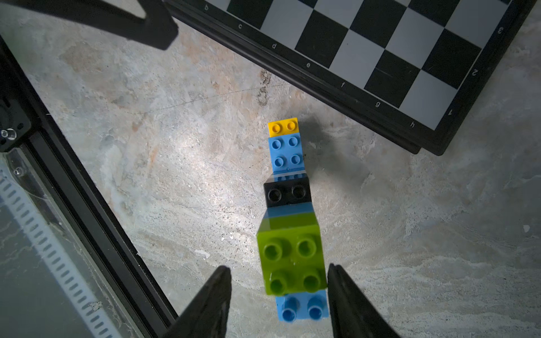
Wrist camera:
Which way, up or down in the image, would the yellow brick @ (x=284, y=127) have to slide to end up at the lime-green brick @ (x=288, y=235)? down
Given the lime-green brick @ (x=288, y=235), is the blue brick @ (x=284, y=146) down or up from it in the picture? up
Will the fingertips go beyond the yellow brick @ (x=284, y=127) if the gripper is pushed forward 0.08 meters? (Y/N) N
